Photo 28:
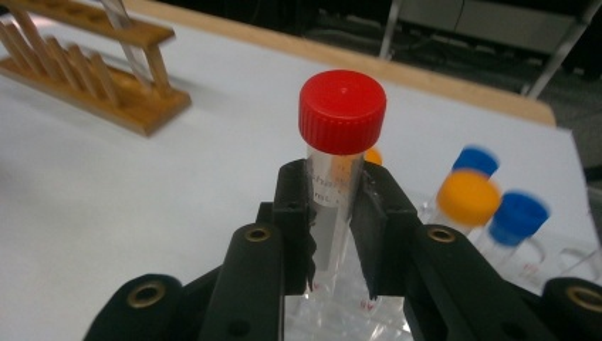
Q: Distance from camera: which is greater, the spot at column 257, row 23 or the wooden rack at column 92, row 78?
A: spot at column 257, row 23
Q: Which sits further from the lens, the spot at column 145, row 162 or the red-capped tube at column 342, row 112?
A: spot at column 145, row 162
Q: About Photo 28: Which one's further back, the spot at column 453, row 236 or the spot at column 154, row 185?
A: spot at column 154, row 185
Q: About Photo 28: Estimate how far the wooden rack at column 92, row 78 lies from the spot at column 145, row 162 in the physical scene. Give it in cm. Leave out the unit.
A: 10.9
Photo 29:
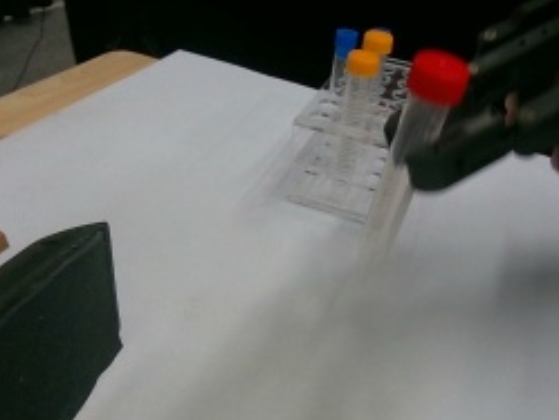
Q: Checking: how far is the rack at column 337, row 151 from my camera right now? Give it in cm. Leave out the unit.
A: 37.1
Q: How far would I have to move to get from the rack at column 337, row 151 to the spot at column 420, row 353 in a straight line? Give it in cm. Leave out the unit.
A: 16.1
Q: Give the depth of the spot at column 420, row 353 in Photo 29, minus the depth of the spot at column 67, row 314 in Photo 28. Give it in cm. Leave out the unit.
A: 9.3
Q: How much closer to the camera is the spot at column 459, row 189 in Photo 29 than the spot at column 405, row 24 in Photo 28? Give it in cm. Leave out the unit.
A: 149.3
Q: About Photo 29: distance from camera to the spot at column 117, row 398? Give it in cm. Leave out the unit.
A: 25.1
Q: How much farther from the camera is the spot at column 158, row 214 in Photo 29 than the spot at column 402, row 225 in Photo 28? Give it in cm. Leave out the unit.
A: 29.7
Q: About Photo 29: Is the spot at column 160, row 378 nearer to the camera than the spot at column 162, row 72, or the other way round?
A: spot at column 160, row 378
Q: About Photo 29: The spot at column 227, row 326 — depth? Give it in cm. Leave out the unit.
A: 29.2
